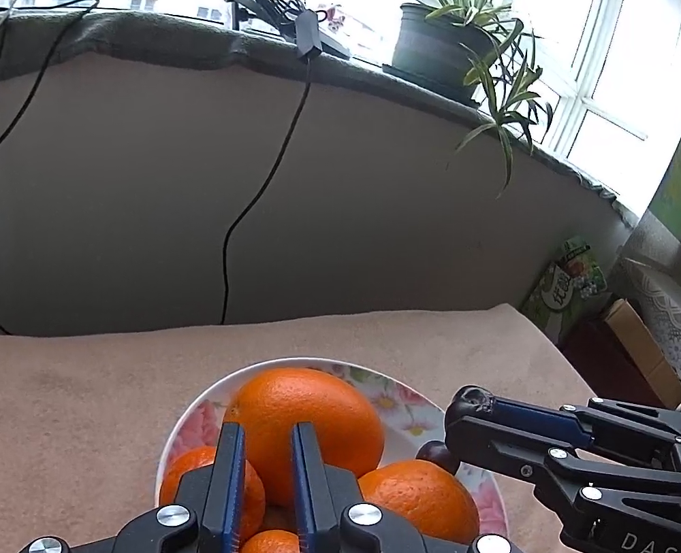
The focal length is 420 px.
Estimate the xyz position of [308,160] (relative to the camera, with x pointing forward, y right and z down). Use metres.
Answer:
(0.403, -0.029, -0.115)

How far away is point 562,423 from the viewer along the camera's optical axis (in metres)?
0.162

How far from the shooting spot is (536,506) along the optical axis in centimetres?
24.0

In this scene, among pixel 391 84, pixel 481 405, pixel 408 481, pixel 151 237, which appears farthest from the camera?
pixel 391 84

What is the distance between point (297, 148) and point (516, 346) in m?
0.299

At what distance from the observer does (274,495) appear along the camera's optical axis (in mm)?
155

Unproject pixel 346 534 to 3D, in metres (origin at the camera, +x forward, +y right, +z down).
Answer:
(0.071, 0.003, 0.050)

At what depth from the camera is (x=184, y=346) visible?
0.837 ft

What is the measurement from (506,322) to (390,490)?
36.3cm

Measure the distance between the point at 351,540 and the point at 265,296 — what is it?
0.409m

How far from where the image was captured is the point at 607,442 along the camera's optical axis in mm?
156

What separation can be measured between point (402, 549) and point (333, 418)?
10.0 cm

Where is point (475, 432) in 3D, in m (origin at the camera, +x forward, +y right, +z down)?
(0.156, 0.057, 0.061)

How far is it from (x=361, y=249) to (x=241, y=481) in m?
0.430

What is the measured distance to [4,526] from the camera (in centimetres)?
11.3

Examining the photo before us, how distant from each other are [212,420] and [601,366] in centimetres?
83.4

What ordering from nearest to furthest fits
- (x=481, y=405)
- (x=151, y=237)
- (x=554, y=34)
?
1. (x=481, y=405)
2. (x=151, y=237)
3. (x=554, y=34)

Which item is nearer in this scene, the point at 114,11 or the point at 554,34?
the point at 114,11

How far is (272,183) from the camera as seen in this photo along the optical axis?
39.6 centimetres

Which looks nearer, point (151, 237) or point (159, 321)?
point (151, 237)

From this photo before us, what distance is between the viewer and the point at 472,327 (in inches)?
16.34

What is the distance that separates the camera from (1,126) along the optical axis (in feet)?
0.759

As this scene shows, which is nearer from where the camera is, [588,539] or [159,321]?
[588,539]
